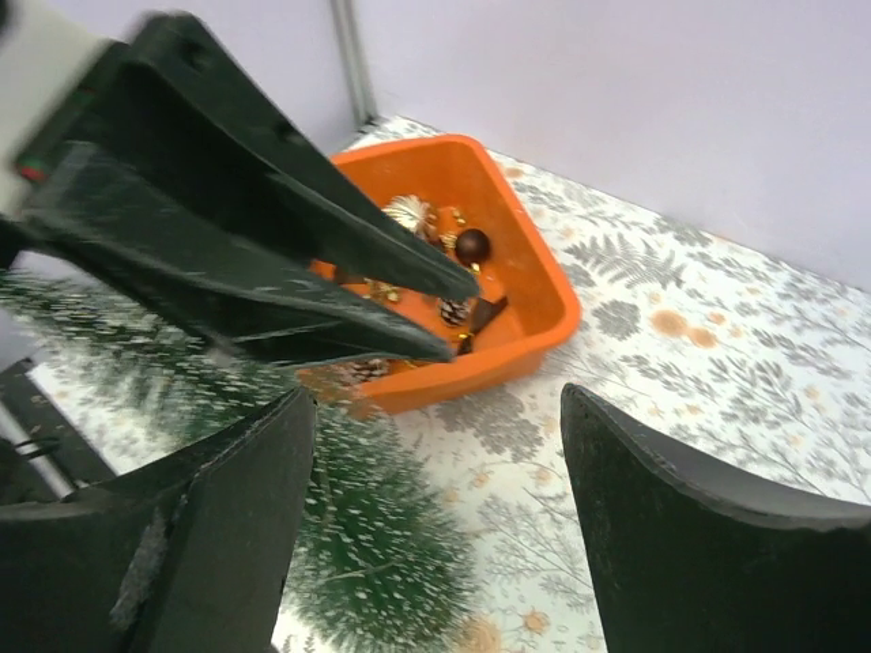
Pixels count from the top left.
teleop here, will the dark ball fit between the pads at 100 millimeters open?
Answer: Yep
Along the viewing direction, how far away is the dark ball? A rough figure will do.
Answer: ~680 millimeters
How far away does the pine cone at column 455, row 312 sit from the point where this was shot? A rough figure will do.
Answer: ~630 millimeters
